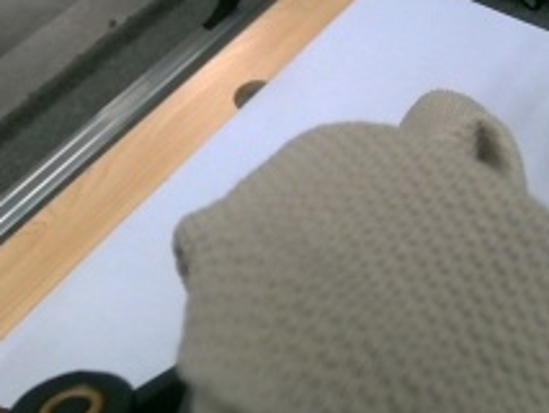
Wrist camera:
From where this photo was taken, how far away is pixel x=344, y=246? approximately 66 mm
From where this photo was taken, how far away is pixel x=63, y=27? approximately 1695 mm
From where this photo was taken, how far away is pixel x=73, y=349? approximately 490 mm
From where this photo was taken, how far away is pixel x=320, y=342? approximately 62 mm
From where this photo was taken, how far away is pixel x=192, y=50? approximately 1523 mm
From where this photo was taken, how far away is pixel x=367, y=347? approximately 61 mm
